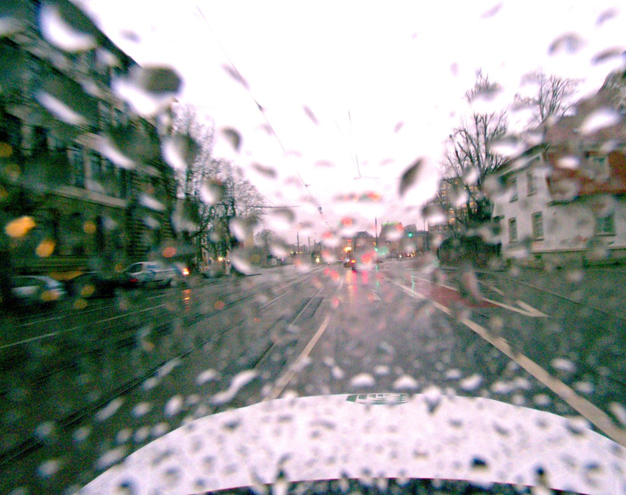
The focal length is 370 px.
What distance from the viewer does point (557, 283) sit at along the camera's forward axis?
14023mm

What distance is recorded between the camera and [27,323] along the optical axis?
665 inches

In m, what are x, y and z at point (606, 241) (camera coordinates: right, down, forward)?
(18.75, -0.40, 20.84)

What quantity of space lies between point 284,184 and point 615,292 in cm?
2549

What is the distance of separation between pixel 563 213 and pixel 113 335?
24.0 meters

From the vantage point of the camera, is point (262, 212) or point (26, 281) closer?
point (26, 281)

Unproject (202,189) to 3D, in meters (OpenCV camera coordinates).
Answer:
(-8.02, -4.32, 29.61)

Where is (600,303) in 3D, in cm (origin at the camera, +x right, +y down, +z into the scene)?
(817, 157, 927)

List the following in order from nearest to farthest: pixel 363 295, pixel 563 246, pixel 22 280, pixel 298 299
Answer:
pixel 298 299 < pixel 22 280 < pixel 563 246 < pixel 363 295

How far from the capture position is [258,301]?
1410 cm

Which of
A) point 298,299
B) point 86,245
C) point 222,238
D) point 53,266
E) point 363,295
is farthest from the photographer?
point 363,295

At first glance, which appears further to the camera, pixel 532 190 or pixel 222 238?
pixel 222 238

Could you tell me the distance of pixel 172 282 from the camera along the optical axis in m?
27.9

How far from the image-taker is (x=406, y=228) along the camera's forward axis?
40.3 m

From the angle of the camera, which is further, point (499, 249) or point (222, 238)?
point (222, 238)

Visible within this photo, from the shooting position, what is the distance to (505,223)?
28907 mm

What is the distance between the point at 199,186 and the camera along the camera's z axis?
31.7 metres

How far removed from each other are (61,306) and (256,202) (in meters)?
26.9

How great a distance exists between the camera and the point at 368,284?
54.6m

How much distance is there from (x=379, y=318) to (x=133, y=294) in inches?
709

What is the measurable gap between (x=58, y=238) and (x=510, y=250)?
106 feet

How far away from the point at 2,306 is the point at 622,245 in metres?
31.5

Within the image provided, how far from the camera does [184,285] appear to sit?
92.9 feet
